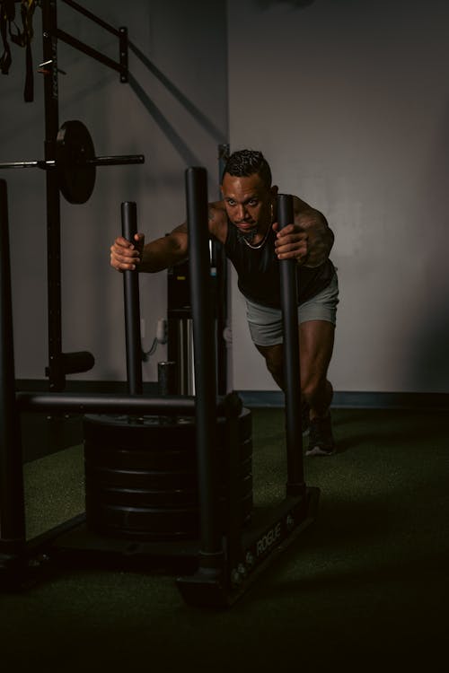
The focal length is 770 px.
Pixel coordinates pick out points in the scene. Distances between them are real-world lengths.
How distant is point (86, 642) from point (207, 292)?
0.66 m

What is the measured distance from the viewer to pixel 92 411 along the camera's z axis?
5.15 feet

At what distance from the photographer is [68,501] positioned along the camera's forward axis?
2.40 meters

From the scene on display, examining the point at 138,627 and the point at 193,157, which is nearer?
the point at 138,627

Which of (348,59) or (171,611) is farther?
(348,59)

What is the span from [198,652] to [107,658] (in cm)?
15

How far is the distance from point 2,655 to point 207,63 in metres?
4.40

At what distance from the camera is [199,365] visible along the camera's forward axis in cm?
143

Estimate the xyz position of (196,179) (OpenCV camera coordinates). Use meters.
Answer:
(-0.05, -0.29, 1.44)

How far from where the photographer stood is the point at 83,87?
5.23 m

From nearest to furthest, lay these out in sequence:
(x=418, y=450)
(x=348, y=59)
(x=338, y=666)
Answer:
1. (x=338, y=666)
2. (x=418, y=450)
3. (x=348, y=59)

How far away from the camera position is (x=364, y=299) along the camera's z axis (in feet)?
14.7

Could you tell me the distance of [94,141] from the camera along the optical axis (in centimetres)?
522

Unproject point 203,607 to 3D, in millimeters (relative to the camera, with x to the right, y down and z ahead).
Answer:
(-40, 518, 1477)

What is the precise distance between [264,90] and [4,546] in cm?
356

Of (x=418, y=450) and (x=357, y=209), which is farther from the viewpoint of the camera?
(x=357, y=209)

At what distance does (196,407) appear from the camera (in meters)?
1.43

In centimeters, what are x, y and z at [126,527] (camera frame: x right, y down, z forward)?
(-22, 42, 172)

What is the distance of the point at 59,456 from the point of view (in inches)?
124

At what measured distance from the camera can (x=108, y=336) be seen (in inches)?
207

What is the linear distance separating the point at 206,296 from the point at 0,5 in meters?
2.95

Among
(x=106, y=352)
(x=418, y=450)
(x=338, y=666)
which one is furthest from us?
(x=106, y=352)

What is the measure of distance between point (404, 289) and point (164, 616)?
129 inches
